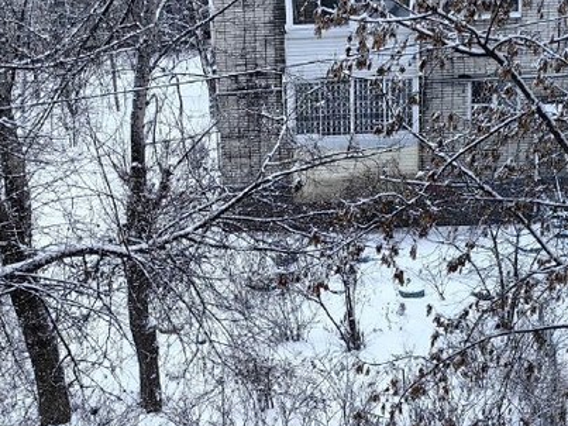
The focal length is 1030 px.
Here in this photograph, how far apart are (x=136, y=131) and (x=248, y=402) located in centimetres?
401

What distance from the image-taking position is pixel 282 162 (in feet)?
41.5

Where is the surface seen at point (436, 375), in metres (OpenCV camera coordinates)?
(1.06, 1.14, 7.21)

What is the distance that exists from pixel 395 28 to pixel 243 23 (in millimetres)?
16279

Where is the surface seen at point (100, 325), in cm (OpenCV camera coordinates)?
(-321, 196, 1780)

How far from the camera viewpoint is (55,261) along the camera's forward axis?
1049 cm

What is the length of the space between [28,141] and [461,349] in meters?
4.16

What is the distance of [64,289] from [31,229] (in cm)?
175

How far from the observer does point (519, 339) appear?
25.4 ft

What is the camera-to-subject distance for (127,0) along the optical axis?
14.5m

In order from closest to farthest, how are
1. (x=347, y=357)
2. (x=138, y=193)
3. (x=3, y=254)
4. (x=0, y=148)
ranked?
(x=0, y=148) < (x=3, y=254) < (x=138, y=193) < (x=347, y=357)

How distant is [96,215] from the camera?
44.3ft

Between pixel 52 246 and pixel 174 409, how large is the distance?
15.2 ft

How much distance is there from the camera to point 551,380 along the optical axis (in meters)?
14.3

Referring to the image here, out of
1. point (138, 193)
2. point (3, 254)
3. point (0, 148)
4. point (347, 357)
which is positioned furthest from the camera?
point (347, 357)

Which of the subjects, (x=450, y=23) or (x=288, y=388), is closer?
(x=450, y=23)

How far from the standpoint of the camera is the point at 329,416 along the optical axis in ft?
47.6

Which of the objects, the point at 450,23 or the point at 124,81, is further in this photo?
the point at 124,81

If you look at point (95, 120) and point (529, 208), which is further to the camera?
point (95, 120)

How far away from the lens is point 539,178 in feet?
24.6

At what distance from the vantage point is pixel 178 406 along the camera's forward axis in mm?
14696

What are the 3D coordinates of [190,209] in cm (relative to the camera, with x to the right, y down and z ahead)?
(-108, -4, 1196)

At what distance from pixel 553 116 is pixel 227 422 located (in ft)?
29.7
